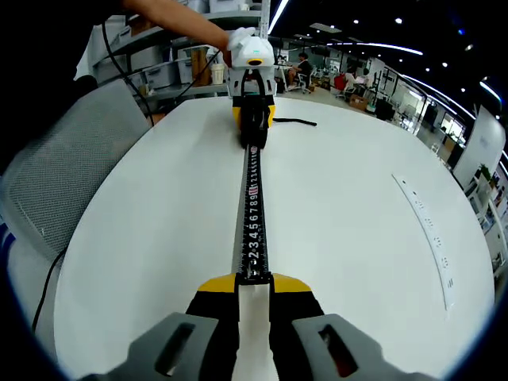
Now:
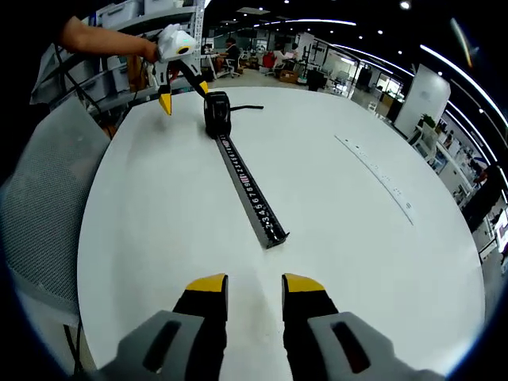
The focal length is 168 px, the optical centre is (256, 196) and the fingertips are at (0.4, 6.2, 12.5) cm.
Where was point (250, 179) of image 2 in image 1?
[259, 191]
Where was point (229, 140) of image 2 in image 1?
[260, 148]
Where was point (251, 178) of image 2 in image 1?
[260, 190]
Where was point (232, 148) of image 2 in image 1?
[257, 155]
